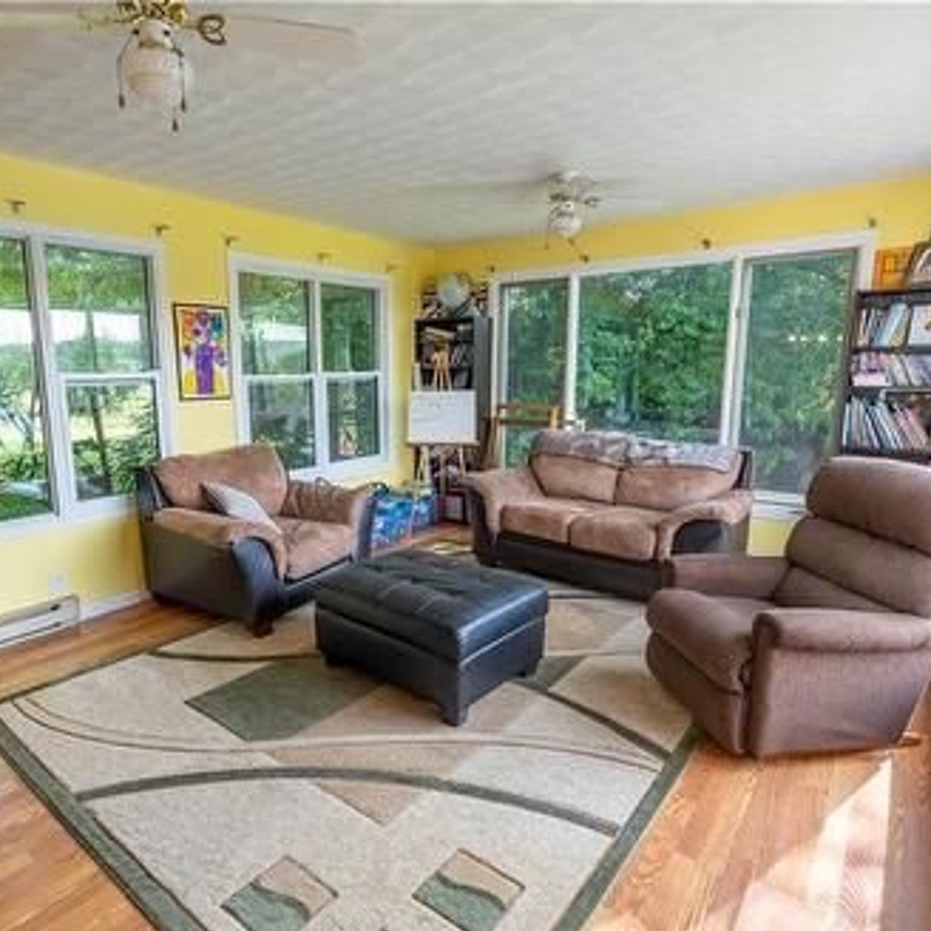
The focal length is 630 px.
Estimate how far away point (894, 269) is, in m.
3.609
